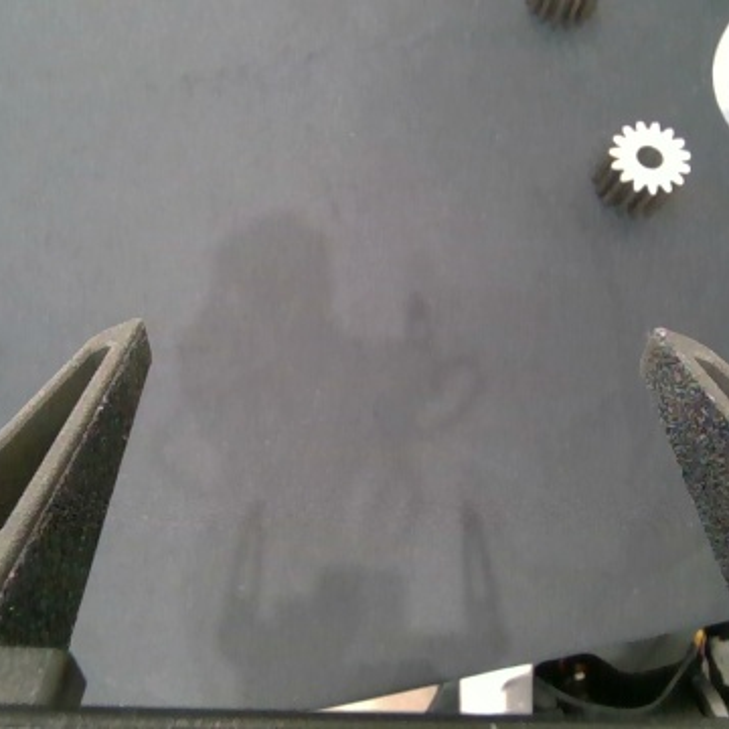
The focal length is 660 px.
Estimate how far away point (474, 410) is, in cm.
33.4
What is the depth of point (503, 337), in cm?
34.4
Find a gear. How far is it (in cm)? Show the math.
Location: (640, 173)
Edges: (623, 210), (663, 130)
Size in the image = √((663 - 623)² + (210 - 130)²) = 89 px
True size ≈ 4.5 cm
Distance from the camera = focal length · true size / size in the image = 660 · 4.5 / 89 = 33.4 cm
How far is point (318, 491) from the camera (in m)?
0.324
